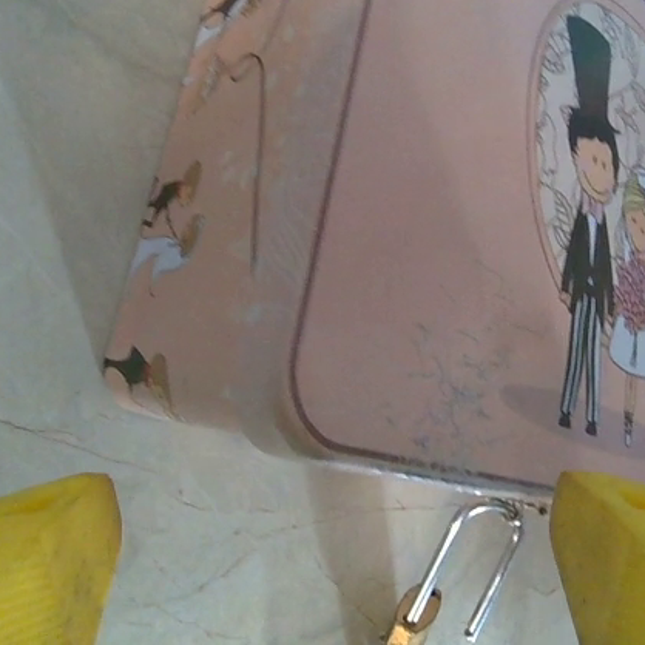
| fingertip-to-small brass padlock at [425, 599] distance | 6 inches. |
